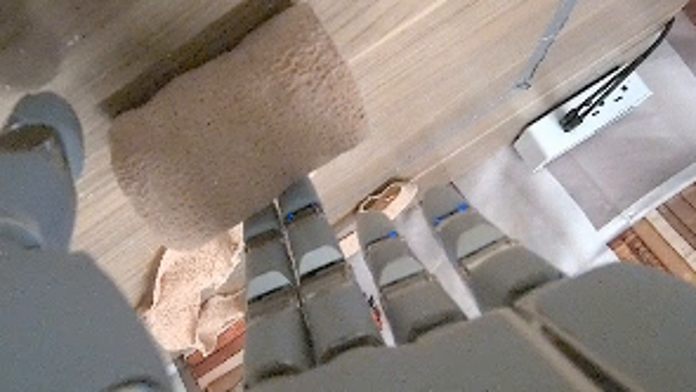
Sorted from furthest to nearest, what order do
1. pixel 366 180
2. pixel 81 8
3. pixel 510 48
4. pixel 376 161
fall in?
1. pixel 366 180
2. pixel 376 161
3. pixel 510 48
4. pixel 81 8

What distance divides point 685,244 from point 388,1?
0.64 meters

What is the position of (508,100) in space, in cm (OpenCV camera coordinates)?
(13.9, -7.8, 50.2)

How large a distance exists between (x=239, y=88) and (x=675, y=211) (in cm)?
71.1

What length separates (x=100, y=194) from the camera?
0.21 m

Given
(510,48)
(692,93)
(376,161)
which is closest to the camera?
(510,48)

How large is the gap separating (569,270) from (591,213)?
74mm

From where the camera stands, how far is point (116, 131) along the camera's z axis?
158 mm

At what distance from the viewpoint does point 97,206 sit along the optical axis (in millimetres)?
215

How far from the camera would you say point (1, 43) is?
0.12 metres

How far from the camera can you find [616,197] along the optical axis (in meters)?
0.73

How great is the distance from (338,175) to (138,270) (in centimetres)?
15.6

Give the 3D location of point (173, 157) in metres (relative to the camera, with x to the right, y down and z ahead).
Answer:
(-0.053, -0.011, 0.152)

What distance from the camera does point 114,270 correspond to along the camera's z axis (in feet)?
0.96

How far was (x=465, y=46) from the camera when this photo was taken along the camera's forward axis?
0.32 metres

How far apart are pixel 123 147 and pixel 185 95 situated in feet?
0.08

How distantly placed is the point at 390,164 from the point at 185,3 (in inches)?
12.47

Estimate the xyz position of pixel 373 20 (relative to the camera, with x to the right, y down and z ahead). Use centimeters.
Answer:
(0.9, -6.6, 22.3)

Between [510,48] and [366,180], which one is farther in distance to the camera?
[366,180]

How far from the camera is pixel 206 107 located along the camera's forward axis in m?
0.15

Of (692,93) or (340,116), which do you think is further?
(692,93)

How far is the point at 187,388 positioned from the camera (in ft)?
2.36

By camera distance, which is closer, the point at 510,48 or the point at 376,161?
the point at 510,48
